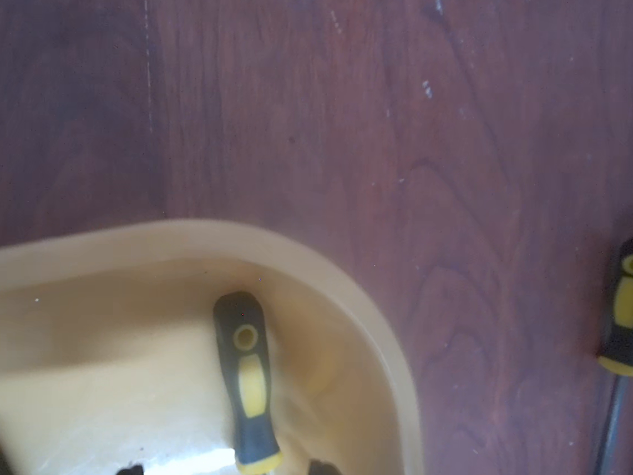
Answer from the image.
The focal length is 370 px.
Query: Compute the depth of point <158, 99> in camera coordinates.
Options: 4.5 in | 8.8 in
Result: 4.5 in
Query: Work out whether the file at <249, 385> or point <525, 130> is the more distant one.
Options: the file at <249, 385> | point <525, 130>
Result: point <525, 130>
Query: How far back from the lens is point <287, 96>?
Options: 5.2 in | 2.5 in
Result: 5.2 in
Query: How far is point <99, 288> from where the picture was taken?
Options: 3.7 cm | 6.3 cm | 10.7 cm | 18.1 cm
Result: 10.7 cm
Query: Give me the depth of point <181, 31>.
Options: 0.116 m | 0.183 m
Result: 0.116 m
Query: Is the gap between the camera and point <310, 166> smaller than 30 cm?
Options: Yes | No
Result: Yes
